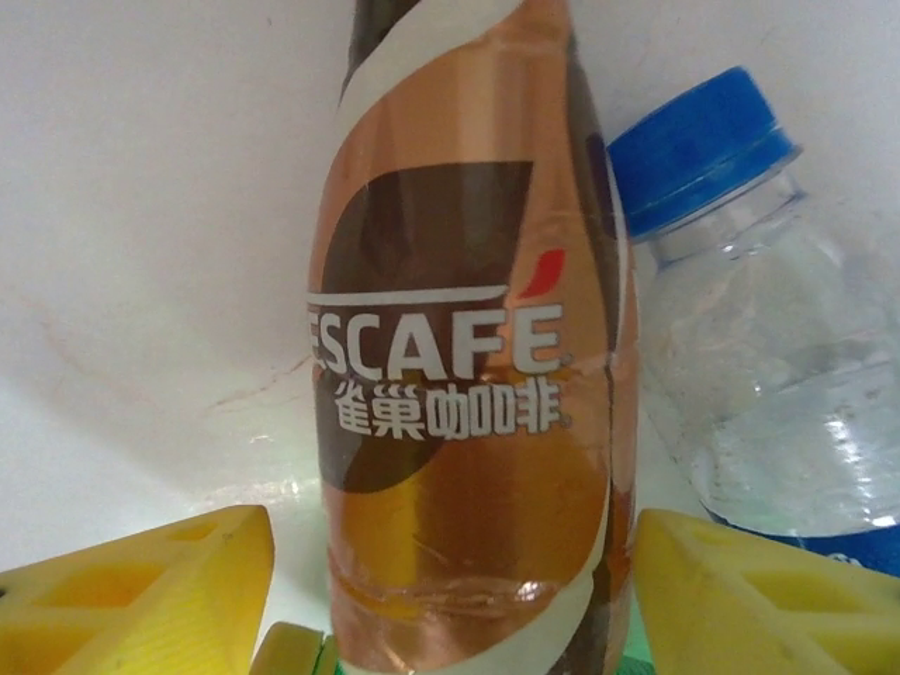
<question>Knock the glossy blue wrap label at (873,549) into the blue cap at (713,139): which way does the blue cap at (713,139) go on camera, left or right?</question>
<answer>left</answer>
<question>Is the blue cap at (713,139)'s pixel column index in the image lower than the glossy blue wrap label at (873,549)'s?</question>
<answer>yes</answer>
